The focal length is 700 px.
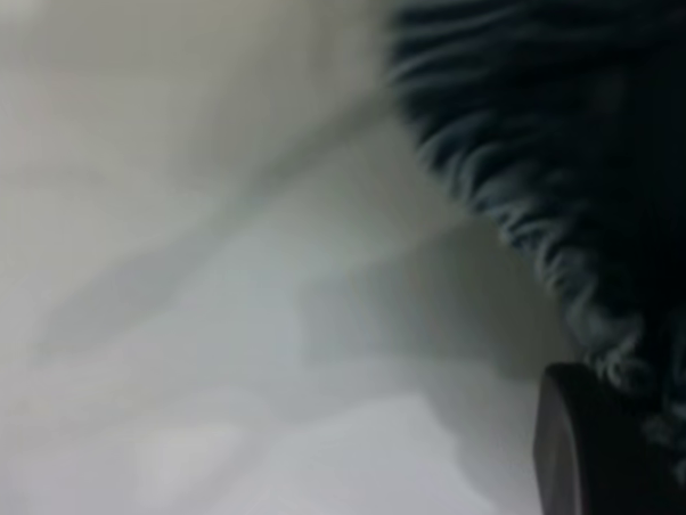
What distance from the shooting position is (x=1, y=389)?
0.138 metres

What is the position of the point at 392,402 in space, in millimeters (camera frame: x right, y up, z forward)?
(12, -34, 163)

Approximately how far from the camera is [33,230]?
0.127 metres

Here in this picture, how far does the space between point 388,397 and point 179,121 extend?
0.256 ft

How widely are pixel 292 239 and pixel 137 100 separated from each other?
0.040 metres

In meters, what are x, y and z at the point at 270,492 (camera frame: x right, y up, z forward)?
(-0.017, -0.055, 0.163)

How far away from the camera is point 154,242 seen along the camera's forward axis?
0.134 meters

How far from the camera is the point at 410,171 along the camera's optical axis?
0.142m

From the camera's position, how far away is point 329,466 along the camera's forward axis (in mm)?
165

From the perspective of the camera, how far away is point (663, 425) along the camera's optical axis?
0.340ft

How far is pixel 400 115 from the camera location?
5.37 inches

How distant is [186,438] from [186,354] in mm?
20

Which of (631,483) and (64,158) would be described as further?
(64,158)

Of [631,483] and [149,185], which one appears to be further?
[149,185]

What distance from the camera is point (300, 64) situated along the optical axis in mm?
128

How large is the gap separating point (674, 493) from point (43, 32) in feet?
0.383

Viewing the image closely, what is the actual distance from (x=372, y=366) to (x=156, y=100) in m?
0.074

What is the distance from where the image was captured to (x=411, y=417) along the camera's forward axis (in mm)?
165

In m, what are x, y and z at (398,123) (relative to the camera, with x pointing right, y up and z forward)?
(0.011, 0.026, 0.137)
